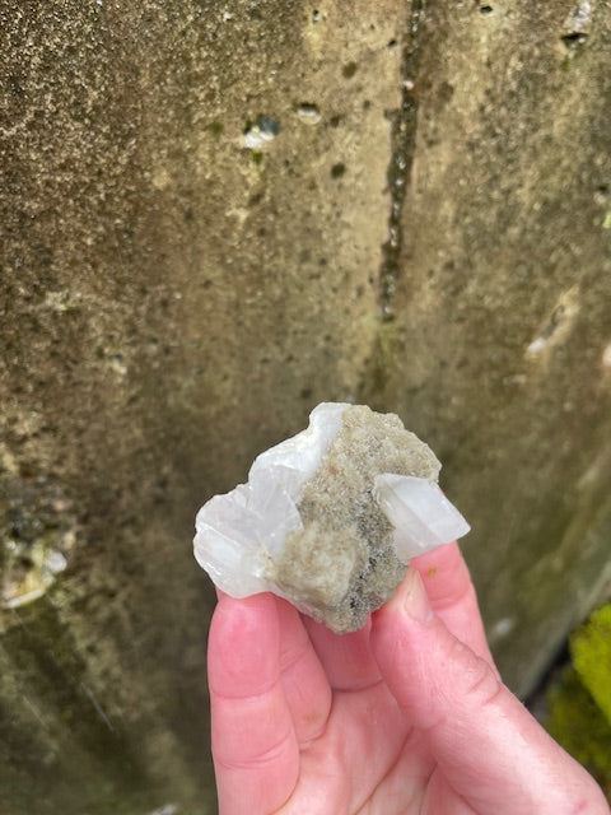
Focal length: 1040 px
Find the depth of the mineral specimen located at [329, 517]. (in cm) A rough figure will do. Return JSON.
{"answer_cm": 21}
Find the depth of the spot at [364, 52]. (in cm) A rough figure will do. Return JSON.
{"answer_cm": 23}
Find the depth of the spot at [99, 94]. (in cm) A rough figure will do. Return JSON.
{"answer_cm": 21}
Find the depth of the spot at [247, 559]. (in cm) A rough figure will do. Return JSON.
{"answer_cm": 21}
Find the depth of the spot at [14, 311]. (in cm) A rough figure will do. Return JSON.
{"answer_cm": 23}
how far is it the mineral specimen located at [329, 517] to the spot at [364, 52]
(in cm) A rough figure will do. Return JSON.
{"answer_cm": 10}
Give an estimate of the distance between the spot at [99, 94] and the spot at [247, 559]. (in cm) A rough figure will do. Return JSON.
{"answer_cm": 10}
